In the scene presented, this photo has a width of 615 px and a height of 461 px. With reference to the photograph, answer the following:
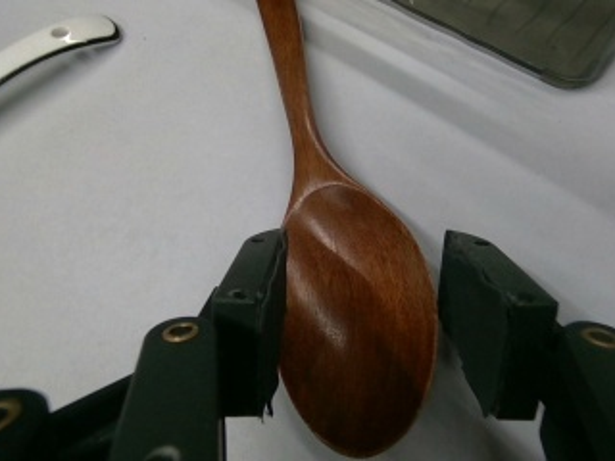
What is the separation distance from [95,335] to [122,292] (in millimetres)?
14

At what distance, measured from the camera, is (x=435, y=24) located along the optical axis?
0.471ft

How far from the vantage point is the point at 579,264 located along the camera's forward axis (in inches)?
4.01

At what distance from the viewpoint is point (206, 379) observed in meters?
0.056

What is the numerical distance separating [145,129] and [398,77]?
0.091 m

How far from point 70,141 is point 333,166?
4.22 inches

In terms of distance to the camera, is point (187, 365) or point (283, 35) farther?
point (283, 35)

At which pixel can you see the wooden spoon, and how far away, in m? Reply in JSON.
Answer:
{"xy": [352, 317], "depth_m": 0.087}

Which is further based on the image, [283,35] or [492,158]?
[283,35]

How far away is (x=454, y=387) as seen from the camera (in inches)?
3.86

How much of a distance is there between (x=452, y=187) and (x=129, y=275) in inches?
3.93

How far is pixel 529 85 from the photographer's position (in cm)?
12.7

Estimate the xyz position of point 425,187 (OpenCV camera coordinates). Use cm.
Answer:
(3.4, -1.2, 11.9)

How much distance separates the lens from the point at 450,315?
0.286 feet

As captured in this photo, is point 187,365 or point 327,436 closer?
point 187,365

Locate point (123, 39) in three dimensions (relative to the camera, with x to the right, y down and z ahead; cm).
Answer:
(-7.5, -7.9, 17.4)

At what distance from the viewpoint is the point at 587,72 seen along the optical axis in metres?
0.121

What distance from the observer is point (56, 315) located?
12.9cm
